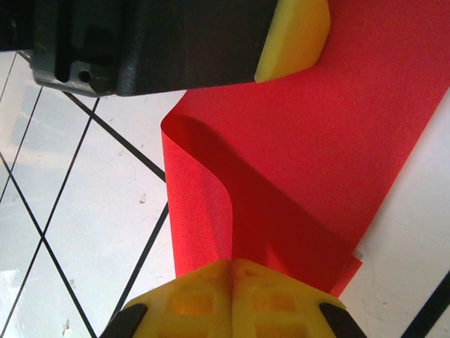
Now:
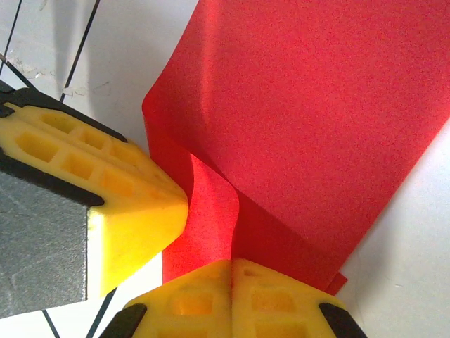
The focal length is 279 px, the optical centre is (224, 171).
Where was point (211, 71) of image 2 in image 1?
hidden
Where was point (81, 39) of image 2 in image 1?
hidden
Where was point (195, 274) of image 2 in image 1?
on the gripper
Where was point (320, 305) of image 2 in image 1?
on the gripper
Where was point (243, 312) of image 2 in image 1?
on the gripper
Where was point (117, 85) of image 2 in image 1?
hidden
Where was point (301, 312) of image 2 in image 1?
on the gripper
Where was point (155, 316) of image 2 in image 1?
on the gripper
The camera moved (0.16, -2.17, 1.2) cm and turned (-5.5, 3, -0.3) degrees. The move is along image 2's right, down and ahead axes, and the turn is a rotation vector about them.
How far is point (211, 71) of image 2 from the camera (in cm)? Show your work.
Same point in image 1: hidden, so can't triangulate
Estimated depth ≈ 10.6 cm
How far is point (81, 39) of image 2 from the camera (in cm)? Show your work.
Same point in image 1: hidden, so can't triangulate
Estimated depth ≈ 15.7 cm
